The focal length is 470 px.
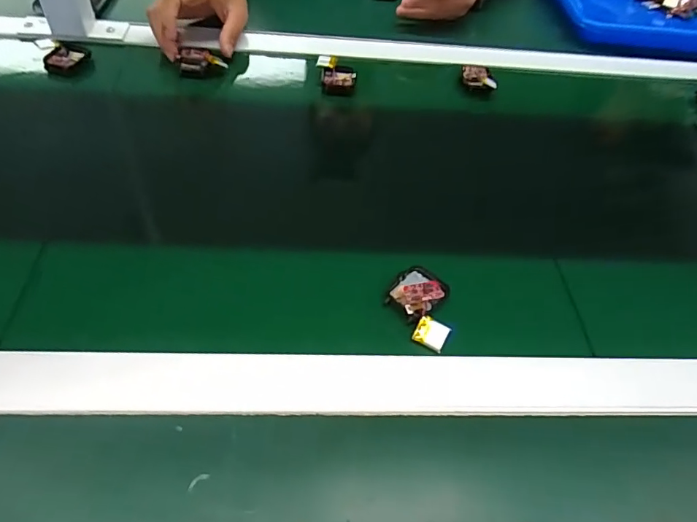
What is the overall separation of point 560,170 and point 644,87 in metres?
0.27

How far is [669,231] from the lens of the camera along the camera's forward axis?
1321 millimetres

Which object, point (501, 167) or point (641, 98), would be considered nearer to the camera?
point (641, 98)

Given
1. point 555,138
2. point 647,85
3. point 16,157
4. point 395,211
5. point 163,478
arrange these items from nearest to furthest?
point 163,478
point 16,157
point 647,85
point 555,138
point 395,211

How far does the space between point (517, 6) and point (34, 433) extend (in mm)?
943

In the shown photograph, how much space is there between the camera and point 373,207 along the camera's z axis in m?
1.65

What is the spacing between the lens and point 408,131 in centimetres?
156.2

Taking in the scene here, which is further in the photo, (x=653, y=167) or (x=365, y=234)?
(x=365, y=234)

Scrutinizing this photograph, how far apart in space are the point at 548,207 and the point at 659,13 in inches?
27.63

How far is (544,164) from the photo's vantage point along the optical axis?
137.6 cm

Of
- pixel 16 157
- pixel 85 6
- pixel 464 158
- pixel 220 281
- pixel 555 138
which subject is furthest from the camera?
pixel 464 158

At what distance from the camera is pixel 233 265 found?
0.98 metres

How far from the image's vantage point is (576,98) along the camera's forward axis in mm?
1255

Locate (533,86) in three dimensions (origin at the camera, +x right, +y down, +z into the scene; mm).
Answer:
(485, -461, 1275)

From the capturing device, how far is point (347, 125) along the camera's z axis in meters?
1.07

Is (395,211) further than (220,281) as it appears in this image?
Yes

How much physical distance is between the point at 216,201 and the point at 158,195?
131mm

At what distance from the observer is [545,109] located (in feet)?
4.23

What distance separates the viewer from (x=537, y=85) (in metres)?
1.27

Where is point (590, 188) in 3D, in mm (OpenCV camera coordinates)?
(664, -200, 1339)

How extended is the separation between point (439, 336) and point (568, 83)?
1144 mm

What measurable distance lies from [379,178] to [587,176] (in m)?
0.63

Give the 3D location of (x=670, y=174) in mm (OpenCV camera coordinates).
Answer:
(828, -224, 1268)
